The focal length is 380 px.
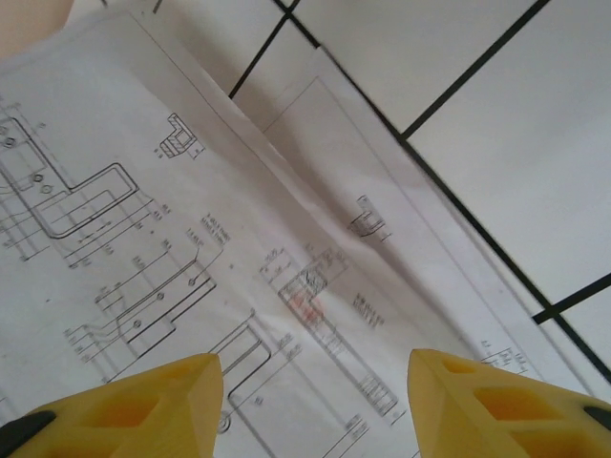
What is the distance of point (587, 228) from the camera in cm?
14.6

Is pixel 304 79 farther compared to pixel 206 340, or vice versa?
pixel 304 79

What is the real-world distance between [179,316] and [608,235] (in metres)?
0.182

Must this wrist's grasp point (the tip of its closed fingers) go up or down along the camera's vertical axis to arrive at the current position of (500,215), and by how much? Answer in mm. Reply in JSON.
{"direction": "up", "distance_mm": 42}

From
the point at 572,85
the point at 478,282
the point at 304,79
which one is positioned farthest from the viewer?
the point at 304,79

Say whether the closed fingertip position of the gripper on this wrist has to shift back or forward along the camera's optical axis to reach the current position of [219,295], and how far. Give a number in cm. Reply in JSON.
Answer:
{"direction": "forward", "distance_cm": 8.8}

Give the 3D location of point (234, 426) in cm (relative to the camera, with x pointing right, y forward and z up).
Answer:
(-3.1, 16.6, -8.5)

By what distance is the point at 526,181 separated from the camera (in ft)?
0.511

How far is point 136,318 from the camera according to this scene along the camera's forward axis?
172mm

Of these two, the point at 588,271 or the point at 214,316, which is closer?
the point at 588,271

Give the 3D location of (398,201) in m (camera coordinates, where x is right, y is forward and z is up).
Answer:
(0.046, 0.186, 0.015)

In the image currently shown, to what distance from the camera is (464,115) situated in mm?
166

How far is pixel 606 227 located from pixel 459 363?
10.8 centimetres

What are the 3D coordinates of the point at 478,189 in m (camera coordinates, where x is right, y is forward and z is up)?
(0.077, 0.166, 0.019)

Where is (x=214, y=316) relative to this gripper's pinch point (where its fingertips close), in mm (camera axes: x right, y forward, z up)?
(-45, 85, -5)

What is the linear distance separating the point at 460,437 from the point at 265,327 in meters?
0.125

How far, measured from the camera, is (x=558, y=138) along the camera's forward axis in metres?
0.149

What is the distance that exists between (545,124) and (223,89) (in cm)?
18.2

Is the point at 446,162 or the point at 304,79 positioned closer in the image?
the point at 446,162

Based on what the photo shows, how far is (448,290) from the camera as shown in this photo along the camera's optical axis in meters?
0.177

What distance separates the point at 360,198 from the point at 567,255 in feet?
0.307

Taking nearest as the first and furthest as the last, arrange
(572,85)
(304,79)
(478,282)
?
1. (572,85)
2. (478,282)
3. (304,79)

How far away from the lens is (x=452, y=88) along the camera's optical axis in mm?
168

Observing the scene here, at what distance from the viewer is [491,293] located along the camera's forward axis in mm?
167

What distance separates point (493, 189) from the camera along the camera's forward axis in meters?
0.163

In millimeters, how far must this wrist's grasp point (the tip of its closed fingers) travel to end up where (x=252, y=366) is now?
89
